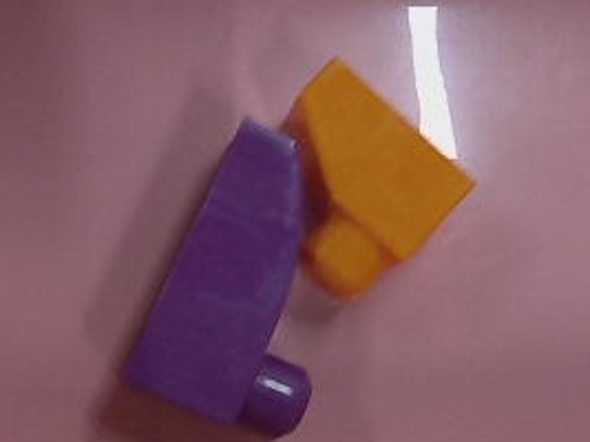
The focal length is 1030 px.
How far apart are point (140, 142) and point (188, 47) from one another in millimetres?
39

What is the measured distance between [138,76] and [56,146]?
0.038 metres

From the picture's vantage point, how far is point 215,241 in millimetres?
323

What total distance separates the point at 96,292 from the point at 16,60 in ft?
0.279

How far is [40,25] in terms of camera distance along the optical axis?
0.360 m

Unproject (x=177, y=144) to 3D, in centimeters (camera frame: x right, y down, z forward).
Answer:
(-4.1, -2.7, 36.1)

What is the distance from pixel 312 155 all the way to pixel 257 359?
70 millimetres

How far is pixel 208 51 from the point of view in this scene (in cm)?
36.9

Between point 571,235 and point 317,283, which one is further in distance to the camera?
point 571,235

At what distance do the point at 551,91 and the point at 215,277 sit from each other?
0.153 meters

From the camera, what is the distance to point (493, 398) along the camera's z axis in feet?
1.199

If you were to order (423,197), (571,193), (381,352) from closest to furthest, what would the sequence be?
(423,197) < (381,352) < (571,193)

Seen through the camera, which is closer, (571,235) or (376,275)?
(376,275)

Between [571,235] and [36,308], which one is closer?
[36,308]

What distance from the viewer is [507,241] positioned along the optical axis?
1.235 ft

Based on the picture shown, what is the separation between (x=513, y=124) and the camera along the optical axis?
0.385 metres

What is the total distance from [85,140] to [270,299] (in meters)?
0.089

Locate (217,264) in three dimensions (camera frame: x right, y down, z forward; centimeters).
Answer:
(-2.4, 1.4, 32.2)

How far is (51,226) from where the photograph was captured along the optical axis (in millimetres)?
348

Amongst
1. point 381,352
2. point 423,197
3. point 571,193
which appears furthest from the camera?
point 571,193

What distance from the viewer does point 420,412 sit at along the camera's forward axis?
0.360m

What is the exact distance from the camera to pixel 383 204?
13.20 inches

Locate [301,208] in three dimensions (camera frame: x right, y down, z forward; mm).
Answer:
(2, -4, 332)
